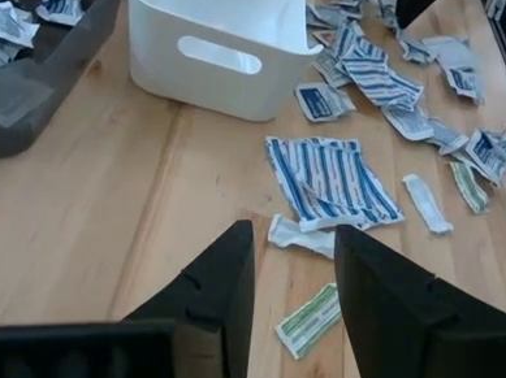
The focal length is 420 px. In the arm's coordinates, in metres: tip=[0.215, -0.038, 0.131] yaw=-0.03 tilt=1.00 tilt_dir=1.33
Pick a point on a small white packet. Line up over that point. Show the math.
Small white packet: pixel (59, 9)
Going straight down, the gripper lands at: (192, 360)
Offset right in the image ≈ -0.132 m
Offset up in the image ≈ 0.247 m
Image right, in the arm's axes = (cos(yaw), sin(yaw)) = (cos(-0.03), sin(-0.03)) = (1.000, -0.030)
Image up, in the arm's axes = (-sin(yaw), cos(yaw)) = (0.030, 1.000)
Move = offset right × image right + offset up × image up = -0.132 × (1.000, -0.030) + 0.247 × (0.030, 1.000) = (-0.125, 0.251) m
Goal = tip + move = (0.215, -0.038) + (-0.125, 0.251) = (0.090, 0.213) m
Distance to move = √((-0.125)² + 0.251²) = 0.280 m
Already lined up (within 0.02 m)? 0.280 ≥ 0.02, so no
